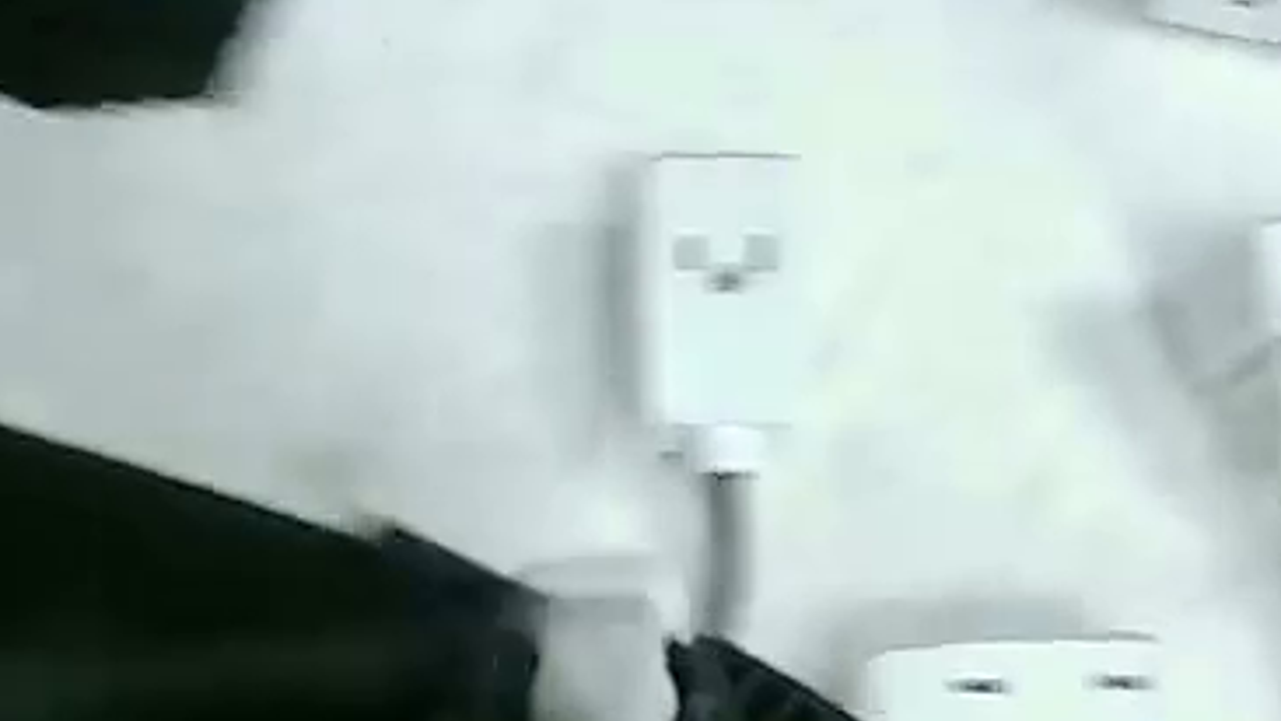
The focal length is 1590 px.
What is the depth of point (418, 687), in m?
0.115
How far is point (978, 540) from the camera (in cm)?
26.6
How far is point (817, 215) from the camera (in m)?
0.301
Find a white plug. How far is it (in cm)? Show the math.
Location: (719, 253)
Edges: (638, 315), (799, 315)
Size in the image = 799 − 638 = 161 px
Actual size ≈ 2.9 cm
Distance from the camera = focal length × actual size ÷ size in the image = 1590 × 2.9 ÷ 161 = 28.6 cm
